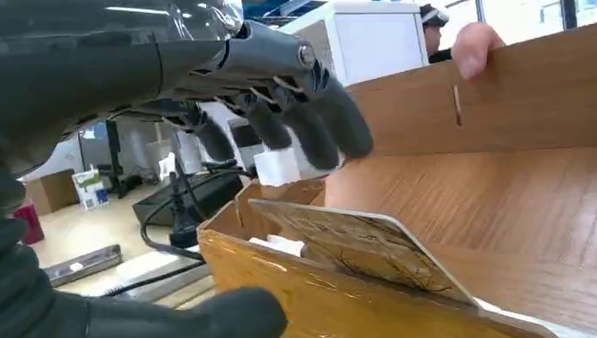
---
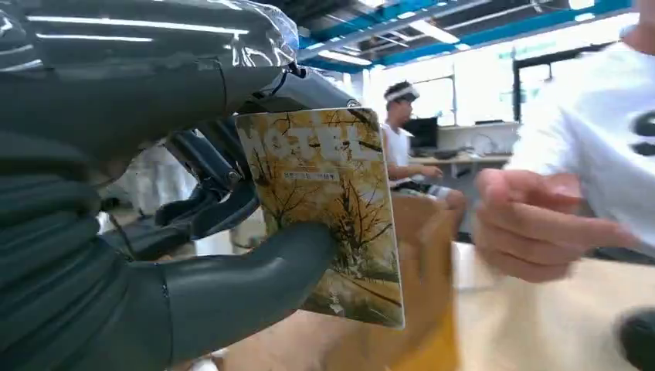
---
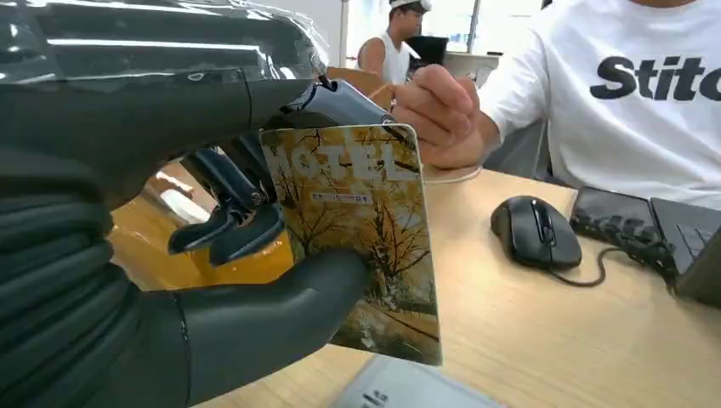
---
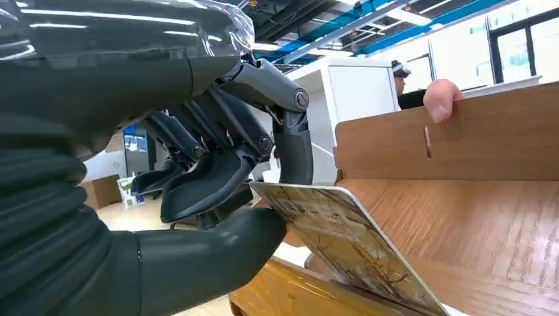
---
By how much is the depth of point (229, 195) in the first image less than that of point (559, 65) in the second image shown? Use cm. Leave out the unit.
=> 332.6
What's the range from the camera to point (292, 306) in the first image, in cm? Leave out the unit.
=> 16.6
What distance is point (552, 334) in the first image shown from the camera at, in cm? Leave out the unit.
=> 9.0
